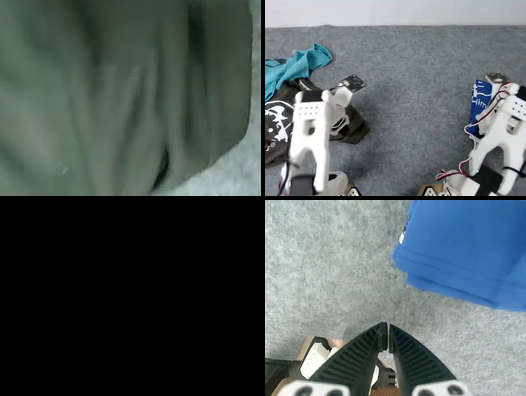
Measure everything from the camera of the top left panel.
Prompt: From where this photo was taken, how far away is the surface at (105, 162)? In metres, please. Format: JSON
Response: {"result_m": 0.170}

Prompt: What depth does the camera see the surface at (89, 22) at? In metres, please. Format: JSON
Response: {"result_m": 0.168}

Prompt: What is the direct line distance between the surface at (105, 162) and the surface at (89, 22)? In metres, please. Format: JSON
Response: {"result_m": 0.052}

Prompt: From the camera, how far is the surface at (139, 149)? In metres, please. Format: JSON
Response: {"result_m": 0.171}

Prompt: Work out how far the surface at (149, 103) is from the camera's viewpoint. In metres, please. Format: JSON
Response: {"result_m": 0.170}

